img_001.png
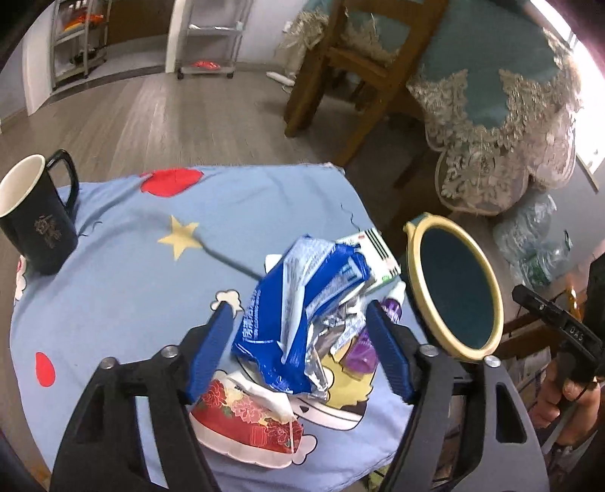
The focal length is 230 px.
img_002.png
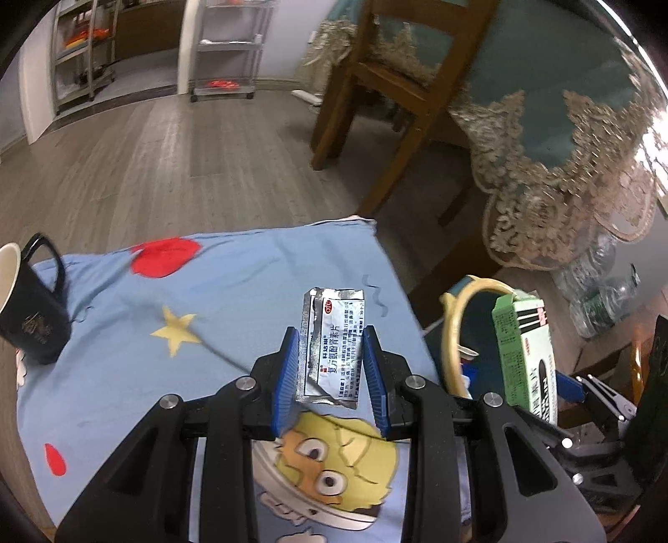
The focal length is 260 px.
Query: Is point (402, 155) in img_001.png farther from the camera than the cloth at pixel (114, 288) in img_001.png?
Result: Yes.
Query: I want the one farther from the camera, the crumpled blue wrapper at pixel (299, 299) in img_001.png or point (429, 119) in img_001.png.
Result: Point (429, 119) in img_001.png.
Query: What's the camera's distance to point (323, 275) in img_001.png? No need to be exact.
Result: 0.19 m.
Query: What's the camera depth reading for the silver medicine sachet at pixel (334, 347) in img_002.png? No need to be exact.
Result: 0.12 m.
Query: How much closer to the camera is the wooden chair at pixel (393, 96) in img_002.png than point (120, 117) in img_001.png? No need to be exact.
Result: 0.18 m.
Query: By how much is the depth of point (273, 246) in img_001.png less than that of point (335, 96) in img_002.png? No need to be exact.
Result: 0.41 m.
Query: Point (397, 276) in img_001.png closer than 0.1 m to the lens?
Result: No.
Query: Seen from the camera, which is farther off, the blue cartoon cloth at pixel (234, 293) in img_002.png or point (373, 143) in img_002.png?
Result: Point (373, 143) in img_002.png.
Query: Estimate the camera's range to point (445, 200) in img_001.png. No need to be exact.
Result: 0.40 m.
